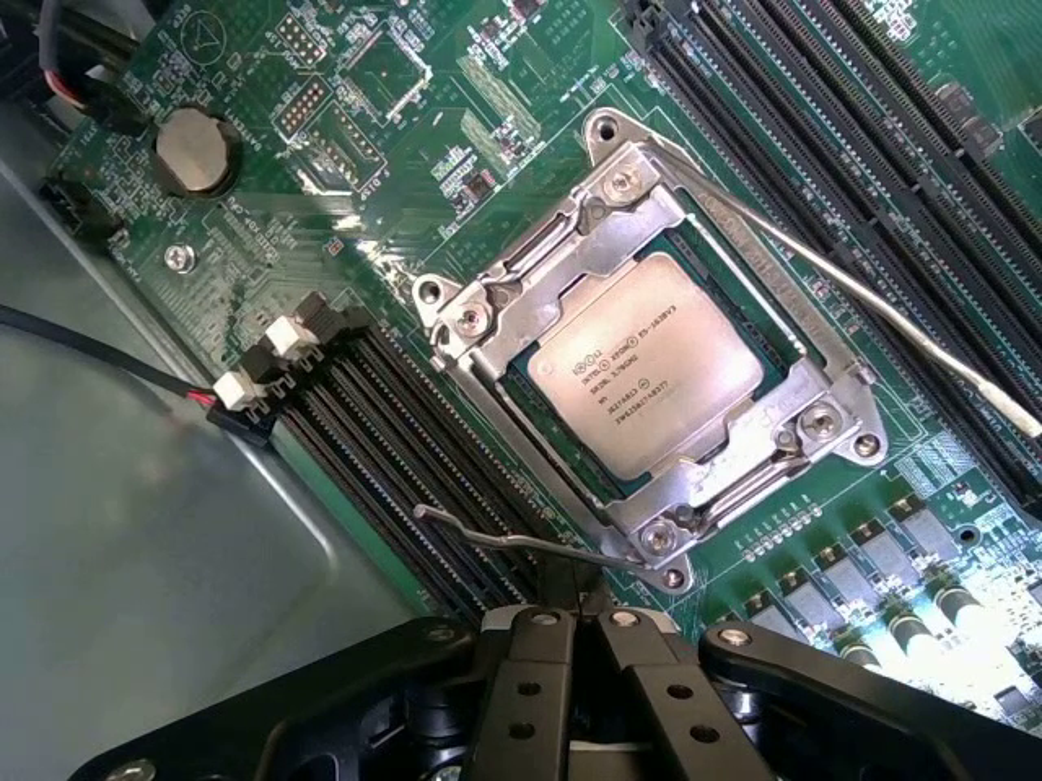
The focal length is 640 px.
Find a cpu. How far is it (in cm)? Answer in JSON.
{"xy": [647, 363], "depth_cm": 14.5}
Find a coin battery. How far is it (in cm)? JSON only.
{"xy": [197, 150], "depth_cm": 15.8}
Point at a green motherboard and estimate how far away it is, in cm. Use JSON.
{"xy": [409, 98], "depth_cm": 15.2}
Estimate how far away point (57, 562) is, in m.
0.112
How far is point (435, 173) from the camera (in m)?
0.154
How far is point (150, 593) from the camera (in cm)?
12.3
